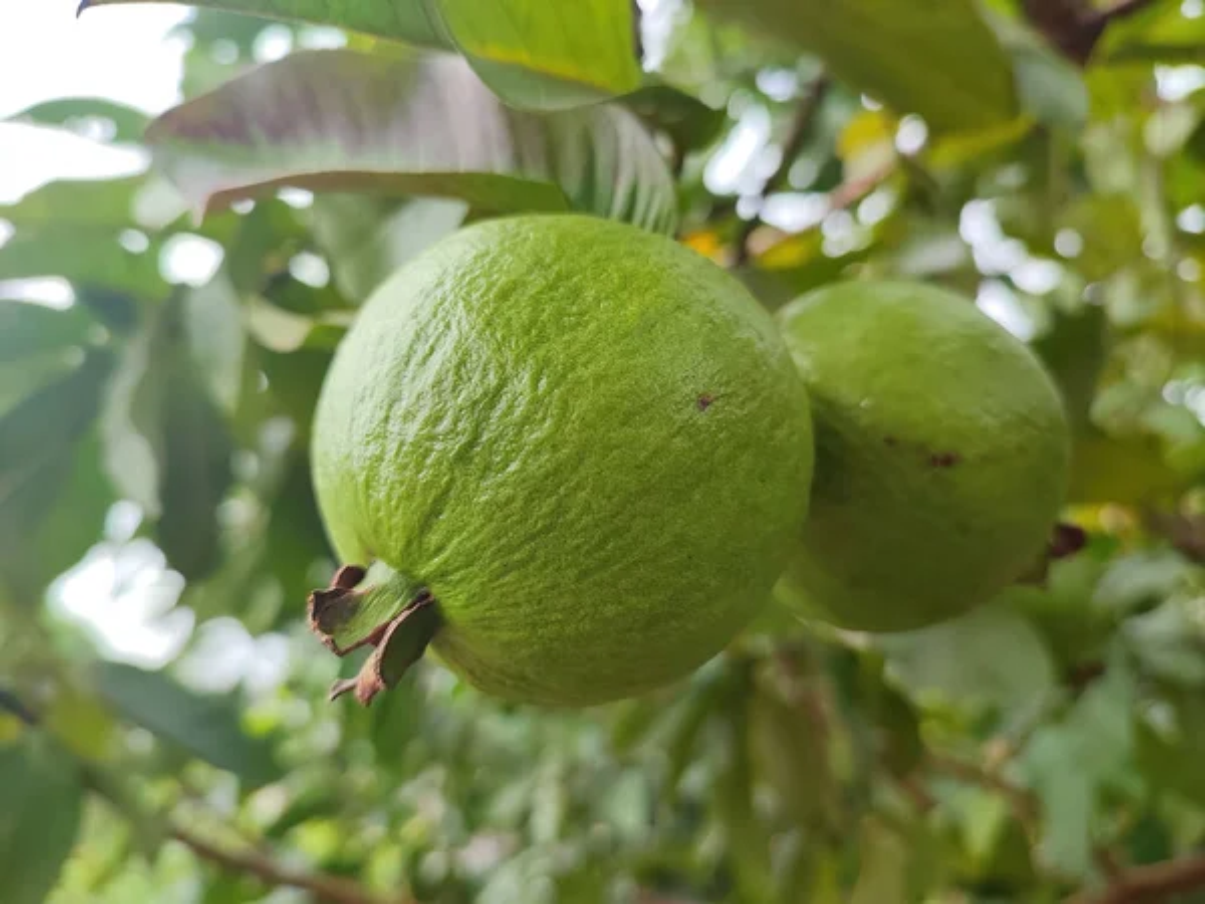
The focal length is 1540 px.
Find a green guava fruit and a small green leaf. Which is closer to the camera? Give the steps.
Green guava fruit: pixel (555, 465), depth: about 20.6 cm
Small green leaf: pixel (406, 139), depth: about 25.2 cm
Comparison: 20.6 < 25.2
Closer: green guava fruit
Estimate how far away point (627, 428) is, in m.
0.207
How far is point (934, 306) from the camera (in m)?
0.261
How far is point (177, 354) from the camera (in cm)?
33.8
